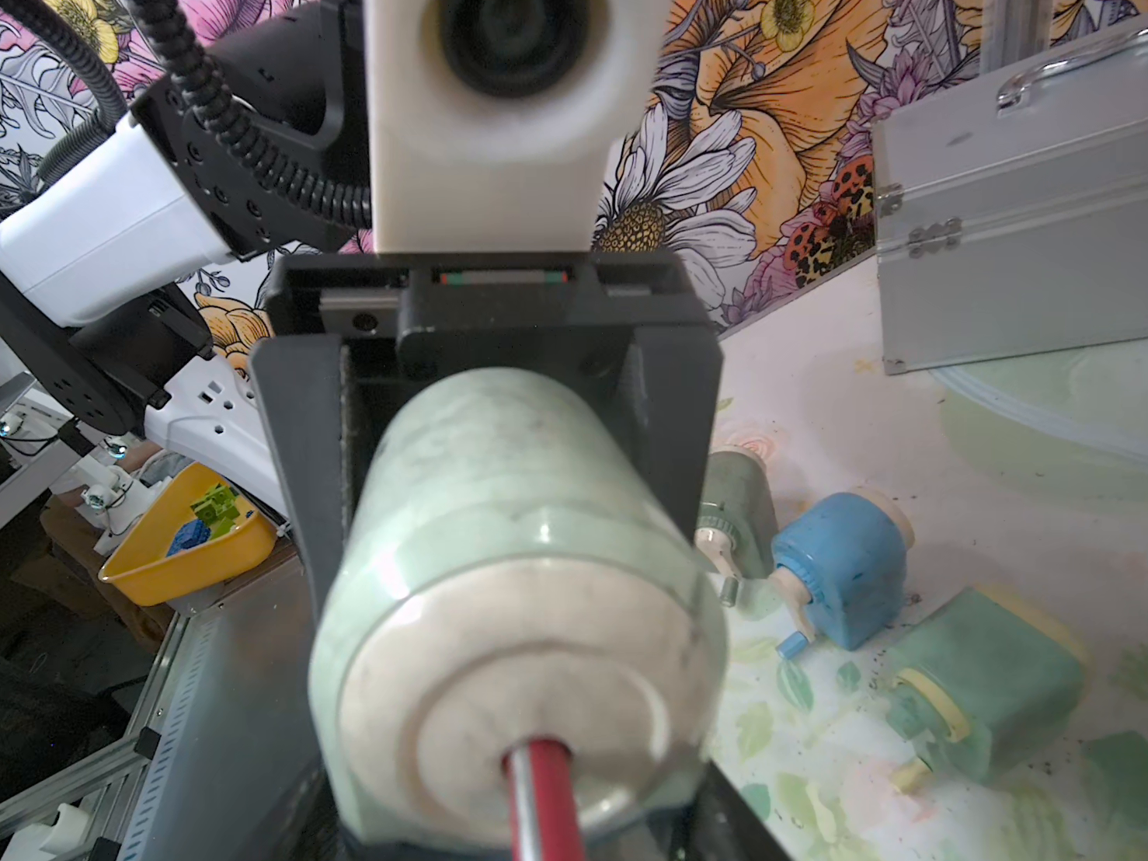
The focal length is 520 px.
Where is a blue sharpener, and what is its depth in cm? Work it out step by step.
Location: (840, 569)
Opposite edges: (808, 511), (890, 622)
Size in pixels = sqrt((890 - 808)^2 + (622 - 511)^2) = 138 px
Real size ≈ 9.1 cm
Depth = focal length * real size / size in pixels = 520 * 9.1 / 138 = 34.3 cm
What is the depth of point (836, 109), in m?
0.583
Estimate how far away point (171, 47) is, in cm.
12.2
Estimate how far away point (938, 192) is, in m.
0.381
